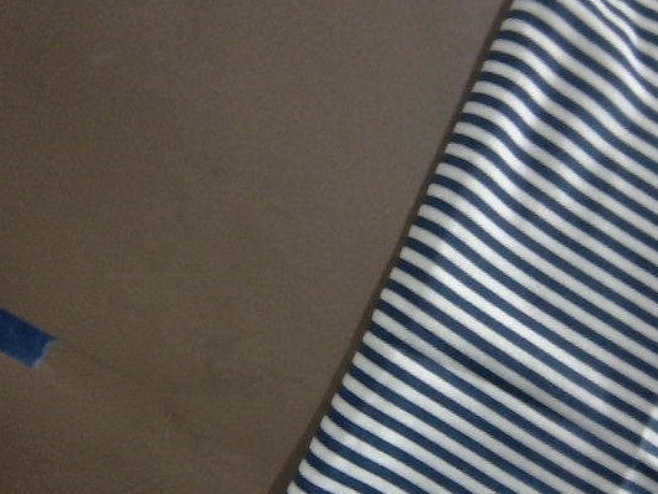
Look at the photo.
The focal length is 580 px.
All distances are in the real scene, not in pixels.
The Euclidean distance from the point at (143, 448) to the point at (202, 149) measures 8.3 cm.
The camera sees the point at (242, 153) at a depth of 15.9 cm.
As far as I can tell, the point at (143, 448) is 15.5 cm from the camera.
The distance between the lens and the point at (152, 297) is 15.6 cm.
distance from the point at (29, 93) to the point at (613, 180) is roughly 16.7 cm
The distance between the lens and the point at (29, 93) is 15.5 cm.
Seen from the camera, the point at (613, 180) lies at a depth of 17.0 cm.
